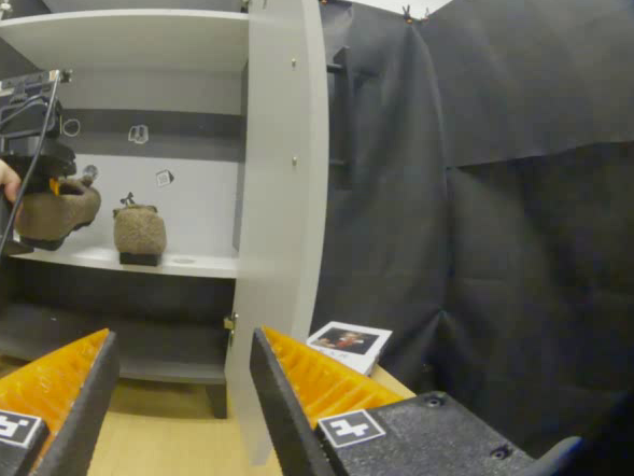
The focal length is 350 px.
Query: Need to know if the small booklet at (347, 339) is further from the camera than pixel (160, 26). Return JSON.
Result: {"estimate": true}
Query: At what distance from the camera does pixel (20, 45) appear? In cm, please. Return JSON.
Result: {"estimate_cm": 37.4}
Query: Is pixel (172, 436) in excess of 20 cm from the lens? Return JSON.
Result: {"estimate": true}
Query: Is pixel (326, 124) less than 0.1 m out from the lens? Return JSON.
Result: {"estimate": false}
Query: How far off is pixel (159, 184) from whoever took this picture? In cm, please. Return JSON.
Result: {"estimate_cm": 66.8}
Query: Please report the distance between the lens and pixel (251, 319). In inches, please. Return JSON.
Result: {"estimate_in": 14.9}
